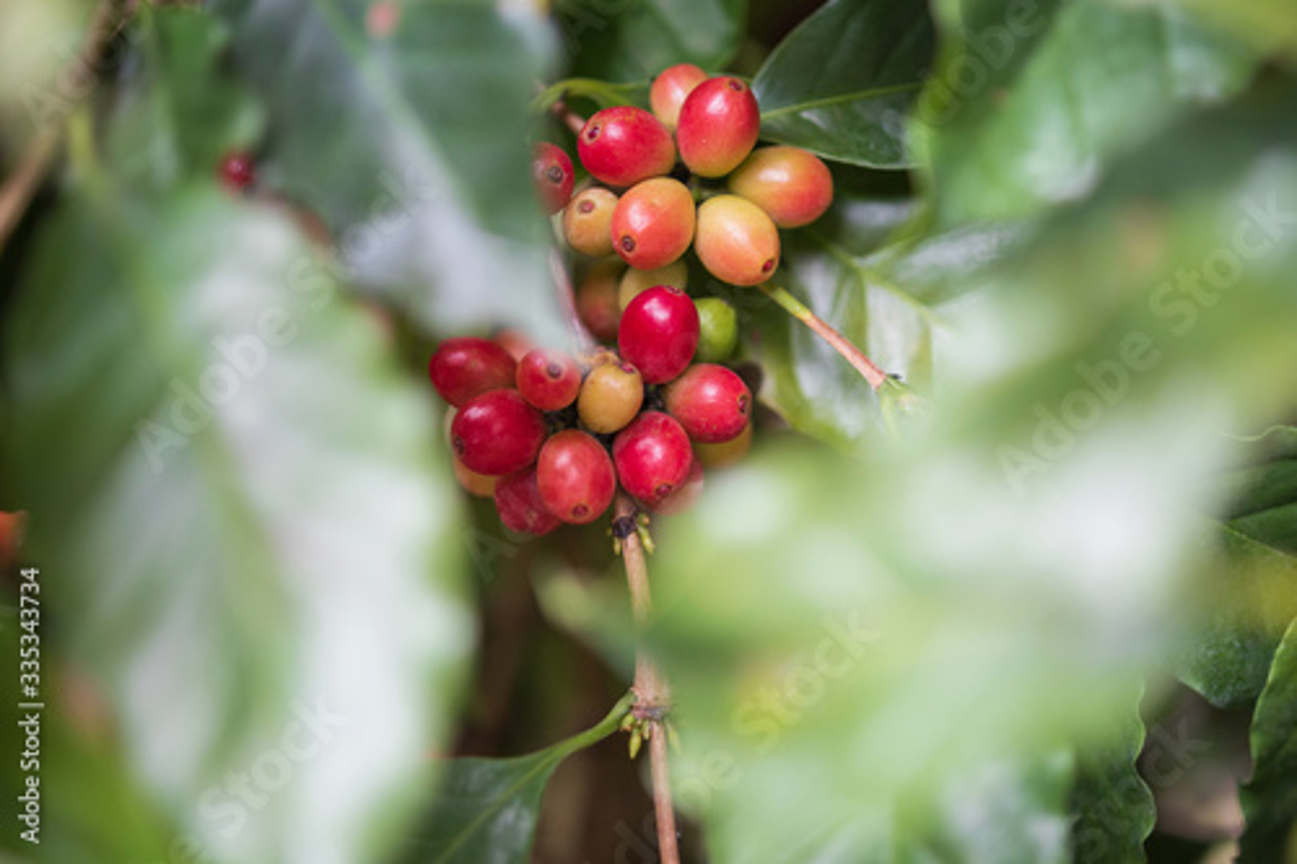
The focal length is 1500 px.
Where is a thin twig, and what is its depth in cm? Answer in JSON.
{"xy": [828, 336], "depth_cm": 21.0}
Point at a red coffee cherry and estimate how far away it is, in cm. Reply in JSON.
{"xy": [717, 125], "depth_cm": 20.5}
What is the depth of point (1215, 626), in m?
0.222
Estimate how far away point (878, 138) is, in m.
0.221
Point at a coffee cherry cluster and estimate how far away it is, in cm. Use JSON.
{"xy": [592, 419], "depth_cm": 21.2}
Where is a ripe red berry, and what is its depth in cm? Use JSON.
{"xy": [784, 185], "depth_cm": 21.3}
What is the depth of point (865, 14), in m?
0.223
